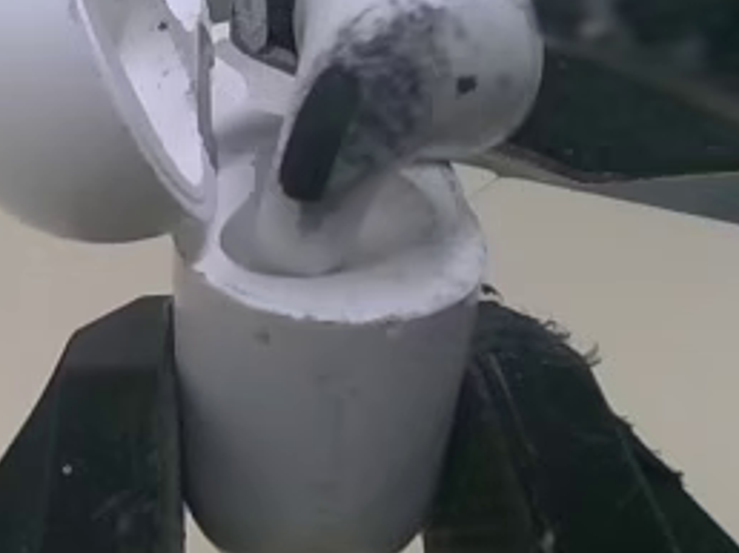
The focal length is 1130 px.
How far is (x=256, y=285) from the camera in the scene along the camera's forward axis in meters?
0.070

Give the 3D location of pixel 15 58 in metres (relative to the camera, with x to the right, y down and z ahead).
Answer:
(-0.020, -0.012, 0.061)

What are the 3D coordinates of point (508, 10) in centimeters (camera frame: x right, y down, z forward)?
(0.7, -1.5, 6.3)

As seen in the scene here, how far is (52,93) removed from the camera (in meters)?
0.061

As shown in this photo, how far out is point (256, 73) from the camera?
3.17 inches

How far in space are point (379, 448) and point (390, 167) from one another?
20mm

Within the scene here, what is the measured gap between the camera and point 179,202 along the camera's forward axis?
6.7cm

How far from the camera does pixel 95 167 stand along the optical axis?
0.211 ft

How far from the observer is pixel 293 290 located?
0.070 m

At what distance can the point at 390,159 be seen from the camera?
65mm

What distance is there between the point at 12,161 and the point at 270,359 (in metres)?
0.020

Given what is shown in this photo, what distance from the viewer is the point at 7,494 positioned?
0.213ft

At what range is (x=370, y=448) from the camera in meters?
0.075

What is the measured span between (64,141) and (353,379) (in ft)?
0.076

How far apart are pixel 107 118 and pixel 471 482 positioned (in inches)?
1.32

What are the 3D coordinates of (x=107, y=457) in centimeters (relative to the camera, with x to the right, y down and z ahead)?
(-1.6, 1.1, 6.7)

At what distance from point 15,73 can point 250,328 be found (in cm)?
2.1
